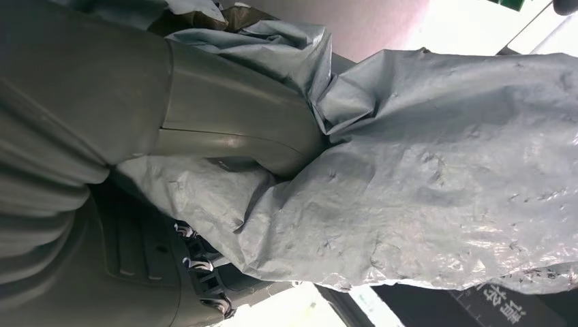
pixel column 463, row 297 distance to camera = 0.260 meters
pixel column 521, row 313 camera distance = 0.243 meters
